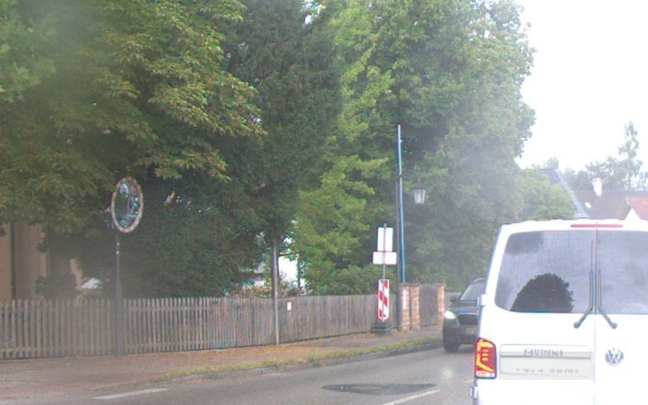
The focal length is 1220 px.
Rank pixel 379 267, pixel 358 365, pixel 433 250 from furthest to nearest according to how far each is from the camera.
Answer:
pixel 433 250
pixel 379 267
pixel 358 365

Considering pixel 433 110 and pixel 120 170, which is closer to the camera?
pixel 120 170

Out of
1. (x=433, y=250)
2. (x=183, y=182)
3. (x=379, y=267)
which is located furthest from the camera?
(x=433, y=250)

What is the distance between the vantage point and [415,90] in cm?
4292

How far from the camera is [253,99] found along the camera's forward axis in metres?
24.2

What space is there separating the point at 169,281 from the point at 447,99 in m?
20.0

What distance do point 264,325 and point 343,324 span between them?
544 cm

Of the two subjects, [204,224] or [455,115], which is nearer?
[204,224]

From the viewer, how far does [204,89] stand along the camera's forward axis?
20.8 meters

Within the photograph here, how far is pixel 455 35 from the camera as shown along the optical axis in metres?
43.6

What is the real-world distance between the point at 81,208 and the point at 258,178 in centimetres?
392

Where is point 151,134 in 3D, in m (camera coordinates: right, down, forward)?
(-2.84, -1.06, 21.09)

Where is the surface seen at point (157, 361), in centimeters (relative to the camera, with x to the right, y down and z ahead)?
(-294, 270, 2222)

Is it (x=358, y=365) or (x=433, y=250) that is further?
(x=433, y=250)

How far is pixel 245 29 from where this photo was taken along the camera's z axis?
79.2 ft

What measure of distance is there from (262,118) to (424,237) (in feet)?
56.2

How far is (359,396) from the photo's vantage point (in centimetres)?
1635

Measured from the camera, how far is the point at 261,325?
87.1ft

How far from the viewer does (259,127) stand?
23665mm

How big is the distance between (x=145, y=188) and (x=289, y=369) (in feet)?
16.1

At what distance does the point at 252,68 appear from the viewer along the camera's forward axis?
78.8ft

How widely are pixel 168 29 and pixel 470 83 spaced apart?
23.8m

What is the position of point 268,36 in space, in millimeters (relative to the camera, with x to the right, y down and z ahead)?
(-1039, -3034, 24159)
